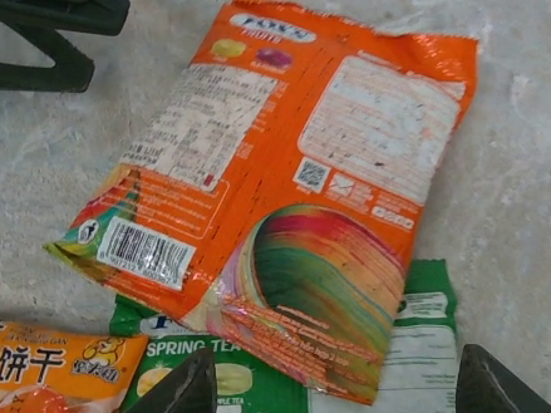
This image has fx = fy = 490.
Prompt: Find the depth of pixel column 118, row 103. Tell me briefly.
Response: 24.5 cm.

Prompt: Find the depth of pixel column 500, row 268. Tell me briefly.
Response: 20.6 cm.

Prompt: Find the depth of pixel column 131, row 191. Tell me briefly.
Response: 19.7 cm.

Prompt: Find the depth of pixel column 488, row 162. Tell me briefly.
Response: 22.5 cm.

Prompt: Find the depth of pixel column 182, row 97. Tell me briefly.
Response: 21.6 cm.

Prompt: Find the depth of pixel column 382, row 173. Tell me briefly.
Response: 19.4 cm.

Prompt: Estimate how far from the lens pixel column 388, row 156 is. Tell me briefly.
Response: I'd say 19.7 cm.

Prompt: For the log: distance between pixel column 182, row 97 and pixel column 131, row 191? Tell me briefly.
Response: I'd say 4.8 cm.

